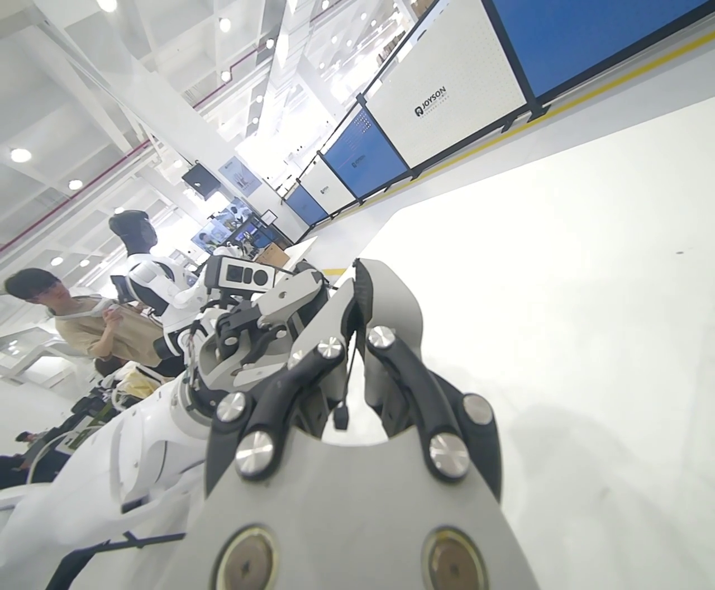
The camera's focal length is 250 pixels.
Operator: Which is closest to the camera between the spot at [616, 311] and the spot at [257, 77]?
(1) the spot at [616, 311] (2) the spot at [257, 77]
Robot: (1) the spot at [616, 311]
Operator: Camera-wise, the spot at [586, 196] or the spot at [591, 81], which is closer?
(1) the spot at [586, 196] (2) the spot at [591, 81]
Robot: (1) the spot at [586, 196]
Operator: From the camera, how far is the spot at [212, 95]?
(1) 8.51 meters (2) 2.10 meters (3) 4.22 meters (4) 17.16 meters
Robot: (3) 4.22 meters
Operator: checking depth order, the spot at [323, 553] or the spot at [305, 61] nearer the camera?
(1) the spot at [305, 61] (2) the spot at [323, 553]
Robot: (2) the spot at [323, 553]
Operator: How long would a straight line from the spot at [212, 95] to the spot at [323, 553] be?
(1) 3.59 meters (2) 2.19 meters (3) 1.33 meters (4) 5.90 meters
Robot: (4) 5.90 meters
